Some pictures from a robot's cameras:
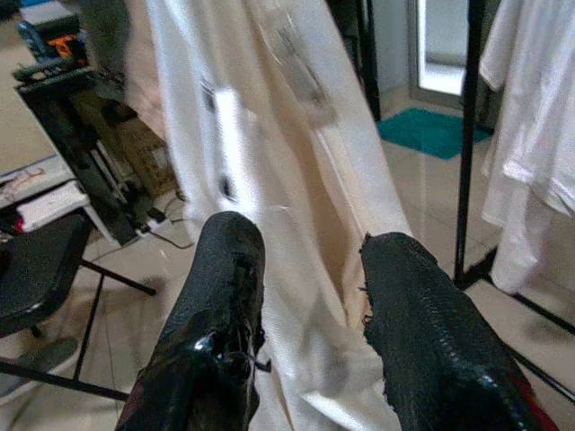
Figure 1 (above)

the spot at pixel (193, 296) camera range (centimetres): 7
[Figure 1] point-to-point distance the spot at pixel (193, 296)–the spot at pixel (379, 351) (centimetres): 4
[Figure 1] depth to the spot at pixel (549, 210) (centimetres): 53
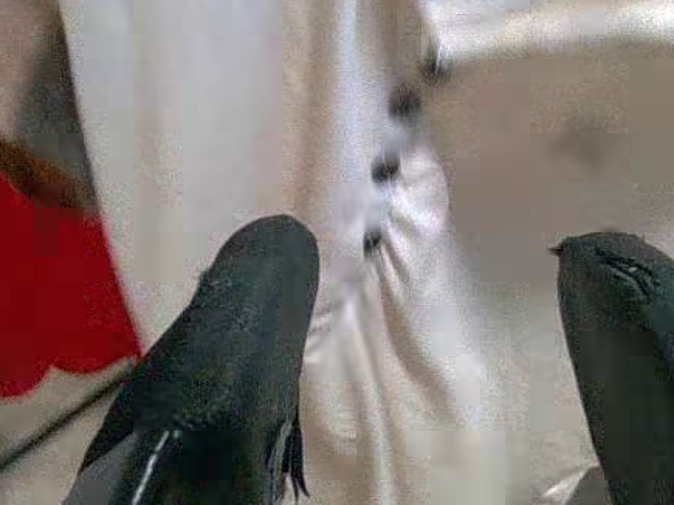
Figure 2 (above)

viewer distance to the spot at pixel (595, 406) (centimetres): 8
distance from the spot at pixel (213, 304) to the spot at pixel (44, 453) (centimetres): 96
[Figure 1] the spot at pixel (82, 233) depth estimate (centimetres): 97
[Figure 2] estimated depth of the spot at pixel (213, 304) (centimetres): 7
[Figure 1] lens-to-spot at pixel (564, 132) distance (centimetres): 44
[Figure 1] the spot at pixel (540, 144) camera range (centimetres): 45
